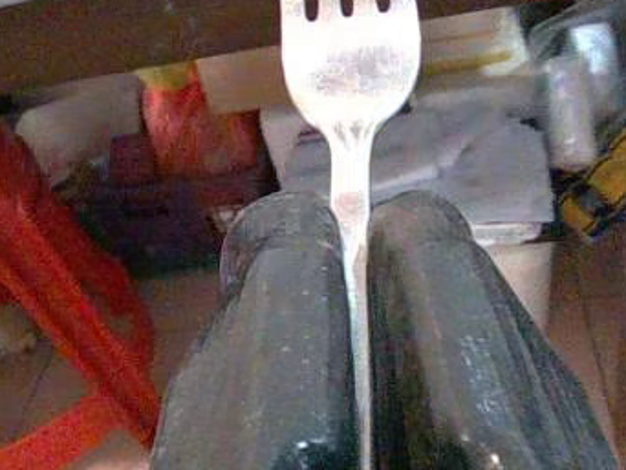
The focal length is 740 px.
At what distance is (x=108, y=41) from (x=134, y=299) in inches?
25.10

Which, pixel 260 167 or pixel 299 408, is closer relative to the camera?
pixel 299 408

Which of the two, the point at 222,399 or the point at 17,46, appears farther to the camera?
the point at 17,46

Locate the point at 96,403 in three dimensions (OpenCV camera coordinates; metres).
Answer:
(-0.284, 0.219, 0.972)

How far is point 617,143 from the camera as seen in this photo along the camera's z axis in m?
0.96

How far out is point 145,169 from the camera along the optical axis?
119.5 centimetres

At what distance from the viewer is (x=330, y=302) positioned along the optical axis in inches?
2.83

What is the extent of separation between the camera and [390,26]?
120 mm

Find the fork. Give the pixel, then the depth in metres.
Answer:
[339, 28], 0.121 metres

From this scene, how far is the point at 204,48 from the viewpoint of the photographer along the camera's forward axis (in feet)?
1.64

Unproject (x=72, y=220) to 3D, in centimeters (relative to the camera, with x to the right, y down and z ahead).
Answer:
(-31.1, -1.9, 94.3)

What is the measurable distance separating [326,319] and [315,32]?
6.6cm

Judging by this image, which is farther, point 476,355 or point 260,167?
point 260,167

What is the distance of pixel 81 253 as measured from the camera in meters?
0.94

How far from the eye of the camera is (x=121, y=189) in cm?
119.5

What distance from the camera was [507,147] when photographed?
98.4 cm

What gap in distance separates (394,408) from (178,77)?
1.03 metres

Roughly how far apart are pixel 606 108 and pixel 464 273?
3.161 ft
